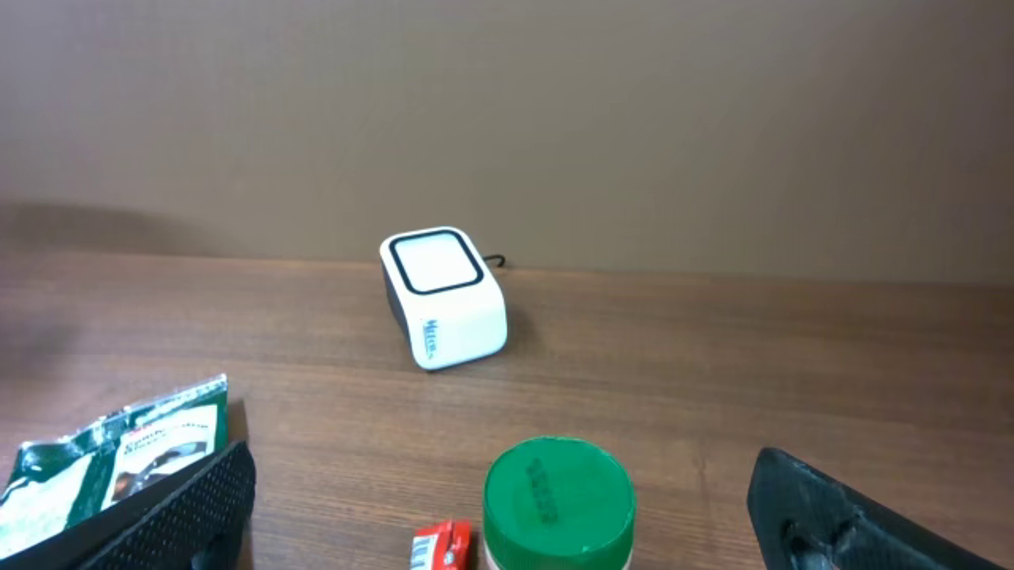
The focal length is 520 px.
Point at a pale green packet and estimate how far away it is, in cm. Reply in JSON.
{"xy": [80, 472], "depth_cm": 32.8}
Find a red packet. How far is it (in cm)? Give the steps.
Location: (441, 540)
Edge pixels: (412, 544), (468, 544)
Span in pixels = 468 - 412 = 56 px
True span ~ 3.2 cm
Depth = focal length * true span / span in pixels = 520 * 3.2 / 56 = 29.7 cm
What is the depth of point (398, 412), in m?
0.398
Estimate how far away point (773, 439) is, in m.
0.362
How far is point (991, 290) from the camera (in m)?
0.559
